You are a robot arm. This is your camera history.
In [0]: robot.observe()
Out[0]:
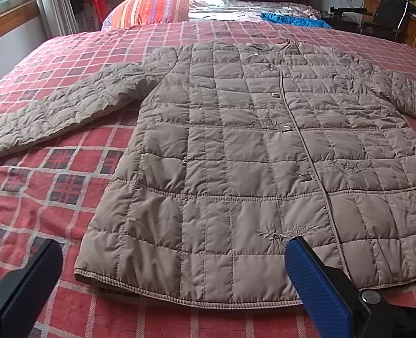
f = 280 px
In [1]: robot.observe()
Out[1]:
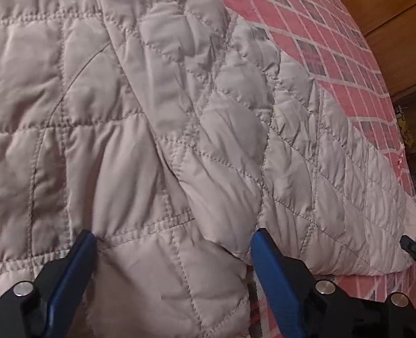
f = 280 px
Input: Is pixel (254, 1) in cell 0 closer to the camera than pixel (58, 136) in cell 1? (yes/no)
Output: No
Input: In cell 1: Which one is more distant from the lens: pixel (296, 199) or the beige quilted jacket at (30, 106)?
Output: Pixel (296, 199)
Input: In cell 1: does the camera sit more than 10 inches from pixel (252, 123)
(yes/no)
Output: No
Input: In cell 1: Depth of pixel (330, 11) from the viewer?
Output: 17.3 inches
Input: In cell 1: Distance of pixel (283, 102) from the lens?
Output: 9.0 inches
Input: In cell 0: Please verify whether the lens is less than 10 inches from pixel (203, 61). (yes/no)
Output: No
